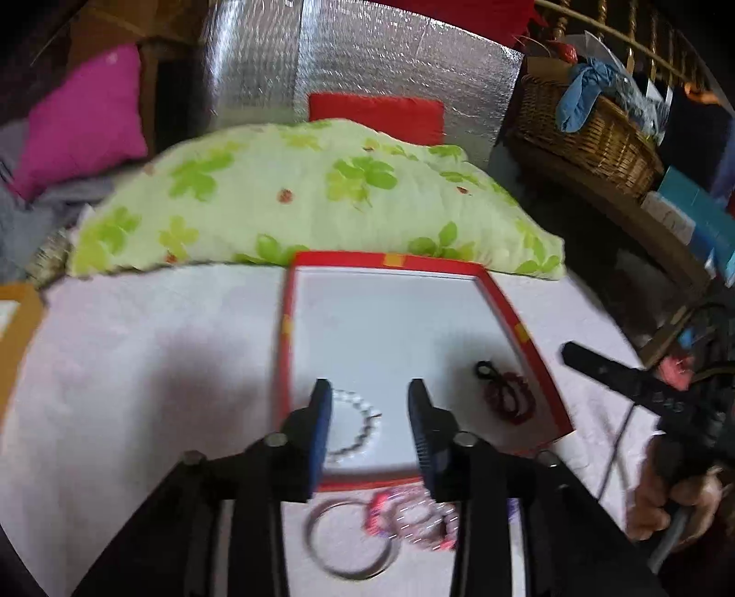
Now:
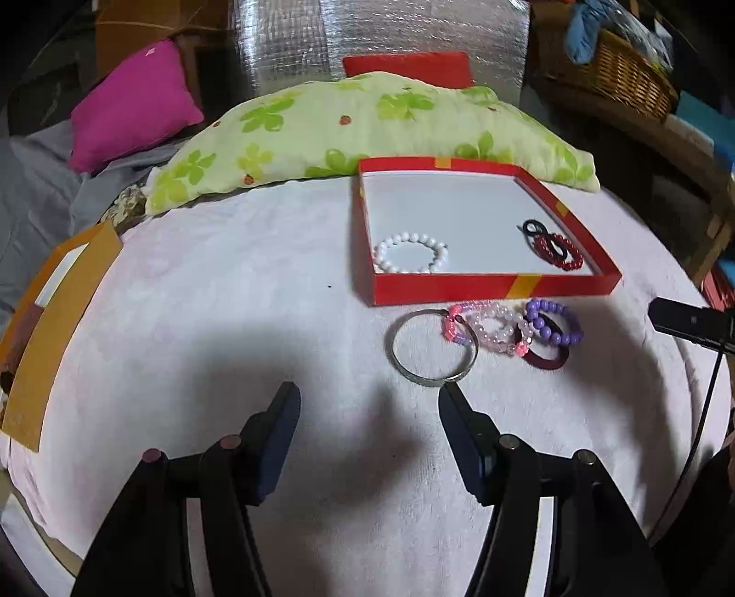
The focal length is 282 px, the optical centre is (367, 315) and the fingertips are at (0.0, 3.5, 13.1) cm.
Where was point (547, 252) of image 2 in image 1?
[497, 403]
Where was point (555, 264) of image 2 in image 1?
[503, 419]
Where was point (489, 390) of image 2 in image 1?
[405, 580]
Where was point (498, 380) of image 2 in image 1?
[416, 569]
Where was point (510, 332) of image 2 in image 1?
[435, 525]
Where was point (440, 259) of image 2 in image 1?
[371, 436]
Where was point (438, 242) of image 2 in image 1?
[371, 407]
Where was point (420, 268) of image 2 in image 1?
[345, 443]
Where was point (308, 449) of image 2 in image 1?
out of view
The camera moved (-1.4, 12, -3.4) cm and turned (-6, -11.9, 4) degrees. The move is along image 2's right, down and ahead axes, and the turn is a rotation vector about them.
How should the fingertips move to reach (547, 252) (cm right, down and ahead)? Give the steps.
Same point in image 1: (497, 403)
Lens distortion: too large to triangulate
Estimated depth ≈ 25.1 cm
Right of the camera ≈ 19.3 cm
Down from the camera ≈ -6.8 cm
Offset = (right, down, depth) − fingertips = (19.3, -6.8, 25.1) − (0.0, 3.5, 13.1) = (19.3, -10.3, 12.0) cm
Would the fingertips close on that exact spot? no
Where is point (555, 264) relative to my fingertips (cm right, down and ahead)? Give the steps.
Same point in image 1: (503, 419)
Lens distortion: too large to triangulate
Estimated depth ≈ 24.7 cm
Right of the camera ≈ 20.0 cm
Down from the camera ≈ -5.4 cm
Offset = (right, down, depth) − fingertips = (20.0, -5.4, 24.7) − (0.0, 3.5, 13.1) = (20.0, -8.9, 11.6) cm
Would the fingertips close on that exact spot? no
